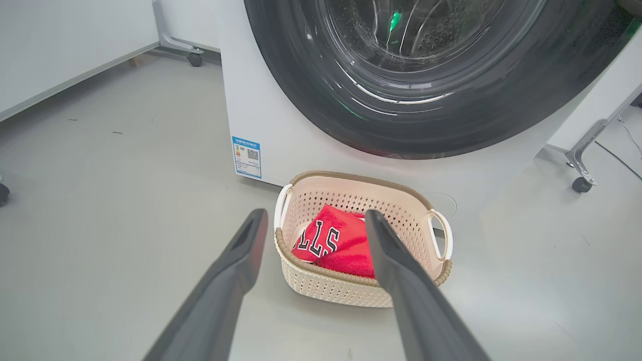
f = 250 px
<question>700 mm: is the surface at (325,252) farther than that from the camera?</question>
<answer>no</answer>
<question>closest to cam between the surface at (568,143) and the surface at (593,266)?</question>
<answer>the surface at (593,266)</answer>
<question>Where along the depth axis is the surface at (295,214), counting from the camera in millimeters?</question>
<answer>~450 mm</answer>
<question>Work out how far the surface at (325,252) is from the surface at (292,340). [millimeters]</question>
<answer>~139 mm</answer>
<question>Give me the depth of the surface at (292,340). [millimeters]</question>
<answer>~363 mm</answer>
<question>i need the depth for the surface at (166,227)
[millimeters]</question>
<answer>~435 mm</answer>
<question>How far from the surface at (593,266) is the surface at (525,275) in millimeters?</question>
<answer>~281 mm</answer>
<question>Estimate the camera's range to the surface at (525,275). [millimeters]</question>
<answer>~565 mm</answer>
